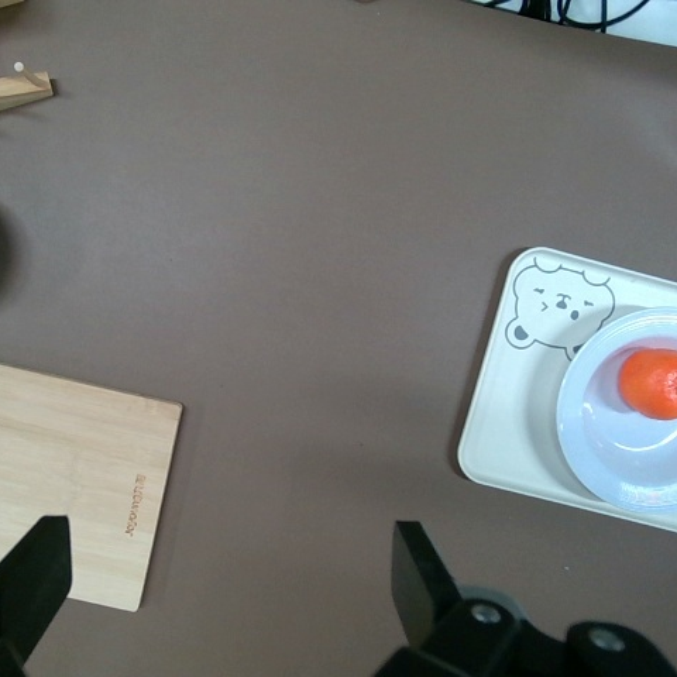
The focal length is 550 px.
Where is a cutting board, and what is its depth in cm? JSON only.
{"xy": [26, 444], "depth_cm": 59.1}
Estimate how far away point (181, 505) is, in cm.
60.7
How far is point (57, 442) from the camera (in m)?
0.591
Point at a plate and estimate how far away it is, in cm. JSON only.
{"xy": [643, 464], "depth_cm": 60.5}
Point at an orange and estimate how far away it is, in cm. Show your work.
Location: (662, 381)
Endpoints: (662, 349), (662, 419)
Span in the image = 419 - 349 = 70 px
Real span ≈ 7.3 cm
Depth = focal length * real span / span in the image = 550 * 7.3 / 70 = 57.4 cm
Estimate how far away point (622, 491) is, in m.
0.605
